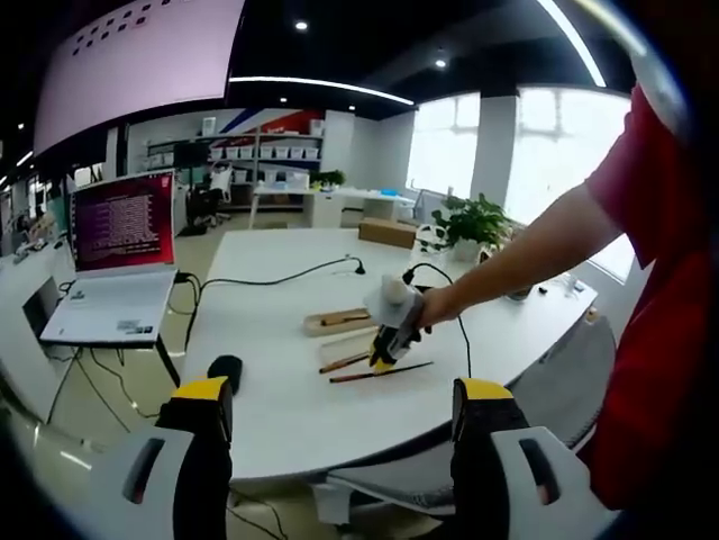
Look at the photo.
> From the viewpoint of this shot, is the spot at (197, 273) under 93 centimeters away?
No.
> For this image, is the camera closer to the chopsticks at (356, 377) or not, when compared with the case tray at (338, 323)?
Yes.
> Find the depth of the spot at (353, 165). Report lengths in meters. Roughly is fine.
About 5.86 meters.
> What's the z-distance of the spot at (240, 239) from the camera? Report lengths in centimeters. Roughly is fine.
About 106 centimeters.
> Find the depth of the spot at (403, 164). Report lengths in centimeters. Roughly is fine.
About 478 centimeters.
